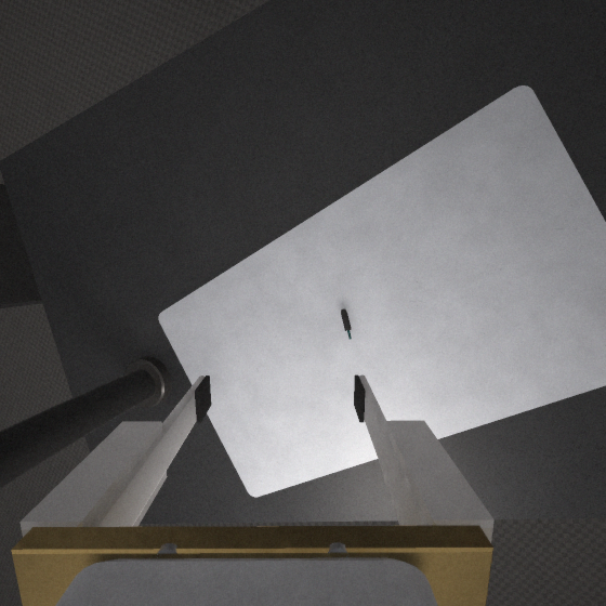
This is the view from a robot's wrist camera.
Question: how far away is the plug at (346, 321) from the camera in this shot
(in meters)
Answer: About 0.441 meters from the camera.

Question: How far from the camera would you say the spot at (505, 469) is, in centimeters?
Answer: The camera is 41.6 centimeters from the spot at (505, 469).

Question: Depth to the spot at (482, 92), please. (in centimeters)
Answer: I'd say 36.8 centimeters.

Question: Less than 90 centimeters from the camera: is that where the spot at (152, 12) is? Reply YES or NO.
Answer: NO

